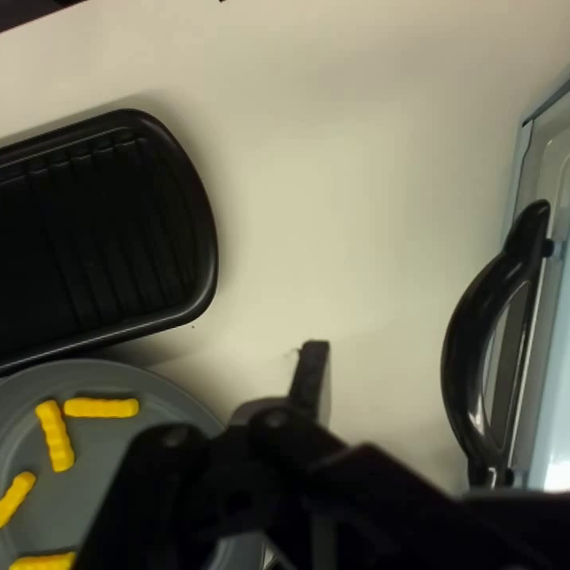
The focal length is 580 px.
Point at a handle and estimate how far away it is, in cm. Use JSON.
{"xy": [511, 270], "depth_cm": 23.9}
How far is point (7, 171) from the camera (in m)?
0.429
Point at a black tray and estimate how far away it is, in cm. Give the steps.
Position in the image: (39, 246)
Edges: (10, 146), (70, 352)
Size in the image = sqrt((70 - 10)**2 + (352 - 146)**2) = 215 px
Real size ~ 15.1 cm
Depth = focal length * real size / size in the image = 580 * 15.1 / 215 = 40.7 cm
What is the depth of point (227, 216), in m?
0.432
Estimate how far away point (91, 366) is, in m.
0.421
